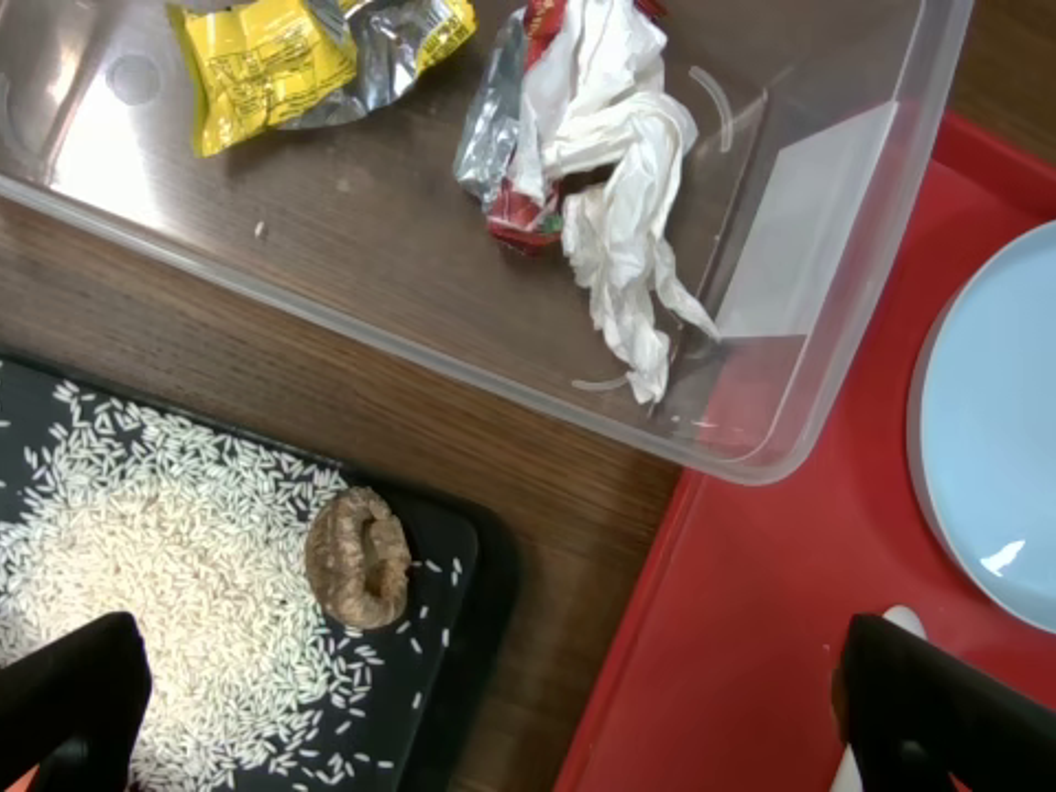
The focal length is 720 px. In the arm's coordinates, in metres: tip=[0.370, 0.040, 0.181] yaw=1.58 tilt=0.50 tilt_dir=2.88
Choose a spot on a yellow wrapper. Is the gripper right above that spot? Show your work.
Yellow wrapper: pixel (269, 62)
Going straight down, the gripper lands at: (426, 493)
Offset right in the image ≈ -0.058 m
Offset up in the image ≈ 0.156 m
Image right, in the arm's axes = (cos(yaw), sin(yaw)) = (cos(1.58), sin(1.58)) = (-0.009, 1.000)
Image up, in the arm's axes = (-sin(yaw), cos(yaw)) = (-1.000, -0.009)
Move = offset right · image right + offset up · image up = -0.058 · (-0.009, 1.000) + 0.156 · (-1.000, -0.009) = (-0.155, -0.059) m
New position = tip + move = (0.370, 0.040) + (-0.155, -0.059) = (0.215, -0.019) m
Length of the move = √((-0.155)² + (-0.059)²) = 0.166 m
Lined up (within 0.02 m)? 0.166 ≥ 0.02, so no
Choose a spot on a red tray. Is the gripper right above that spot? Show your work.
Red tray: pixel (793, 553)
Going straight down, the gripper lands at: (426, 493)
Offset right in the image ≈ 0.159 m
Offset up in the image ≈ -0.027 m
Image right, in the arm's axes = (cos(yaw), sin(yaw)) = (cos(1.58), sin(1.58)) = (-0.009, 1.000)
Image up, in the arm's axes = (-sin(yaw), cos(yaw)) = (-1.000, -0.009)
Move = offset right · image right + offset up · image up = 0.159 · (-0.009, 1.000) + (-0.027) · (-1.000, -0.009) = (0.026, 0.159) m
New position = tip + move = (0.370, 0.040) + (0.026, 0.159) = (0.396, 0.199) m
Length of the move = √(0.026² + 0.159²) = 0.161 m
Lined up (within 0.02 m)? 0.161 ≥ 0.02, so no
